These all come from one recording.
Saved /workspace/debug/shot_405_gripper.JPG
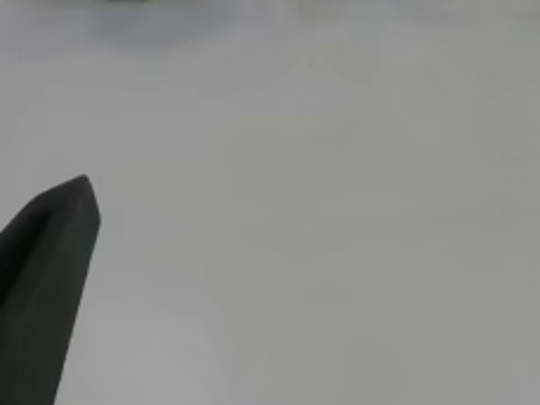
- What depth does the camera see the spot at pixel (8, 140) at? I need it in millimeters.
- 395 mm
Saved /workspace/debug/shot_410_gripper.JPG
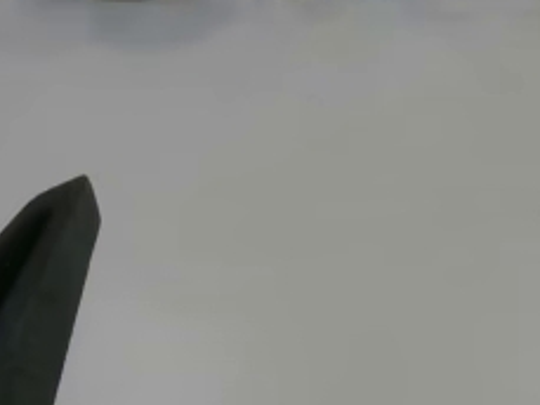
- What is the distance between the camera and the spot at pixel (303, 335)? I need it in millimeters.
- 285 mm
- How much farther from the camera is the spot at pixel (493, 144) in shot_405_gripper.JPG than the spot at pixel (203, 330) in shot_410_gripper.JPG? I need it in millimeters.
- 73 mm
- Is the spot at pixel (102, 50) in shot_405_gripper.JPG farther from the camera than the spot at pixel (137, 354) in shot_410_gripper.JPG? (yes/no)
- Yes
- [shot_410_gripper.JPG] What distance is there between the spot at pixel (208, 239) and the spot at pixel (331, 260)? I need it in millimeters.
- 54 mm
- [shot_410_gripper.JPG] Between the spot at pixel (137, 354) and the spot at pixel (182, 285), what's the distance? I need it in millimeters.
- 36 mm
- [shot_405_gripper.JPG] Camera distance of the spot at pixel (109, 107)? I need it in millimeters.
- 412 mm
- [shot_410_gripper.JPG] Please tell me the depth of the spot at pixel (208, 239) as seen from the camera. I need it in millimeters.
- 329 mm
